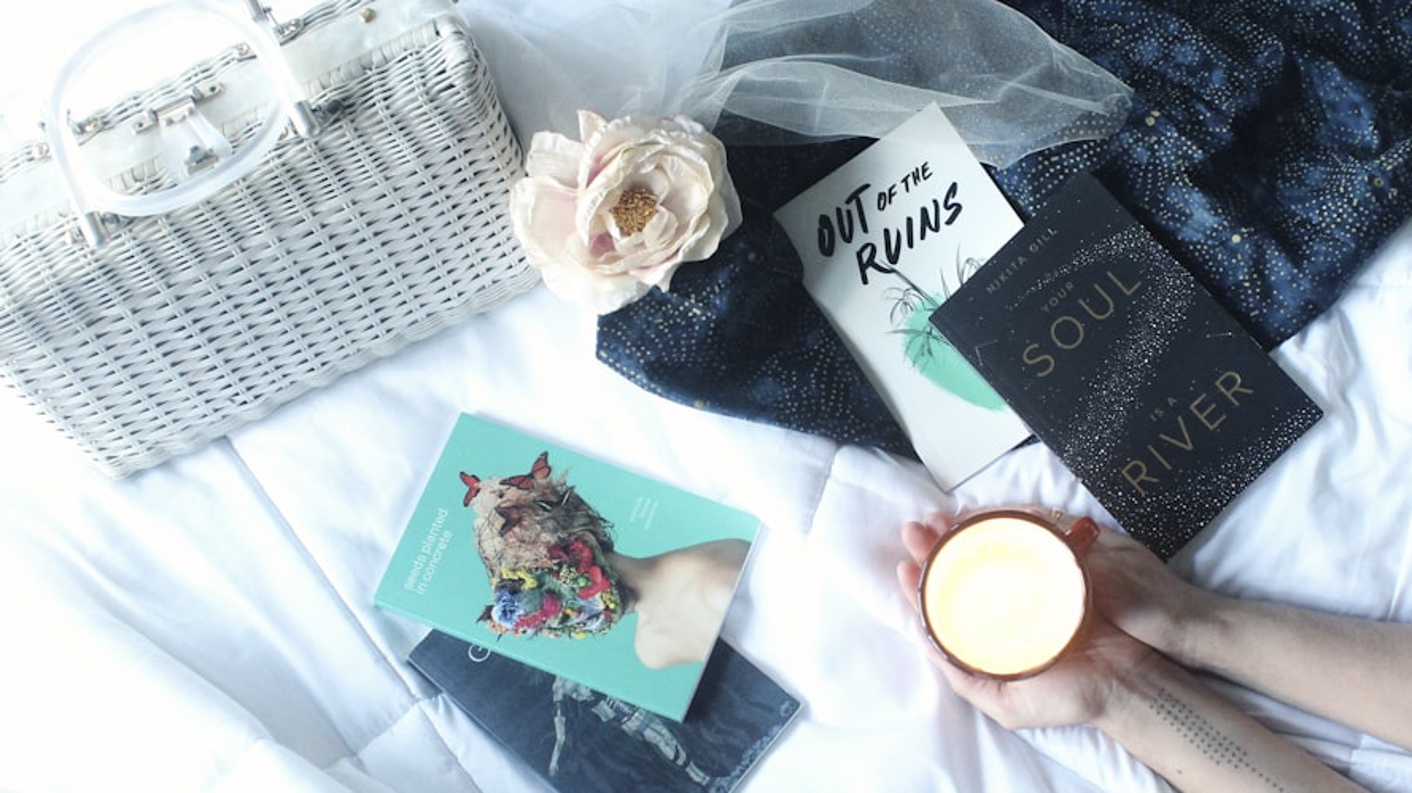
The estimate for the length of the teal book cover is 0.208 m.
The width across the teal book cover works out to 0.137 m.
